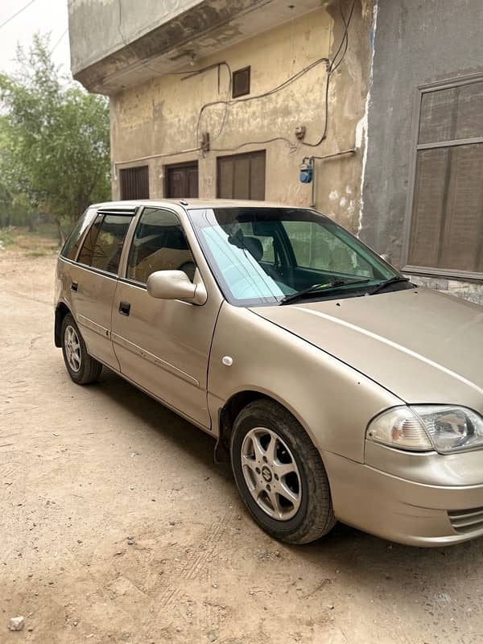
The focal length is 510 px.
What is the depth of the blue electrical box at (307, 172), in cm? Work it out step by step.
Edges: (306, 164), (306, 184)
Real span ≈ 30.0 cm
Span in pixels = 184 - 164 = 20 px
Depth = focal length × real span / span in pixels = 510 × 30.0 / 20 = 765.0 cm
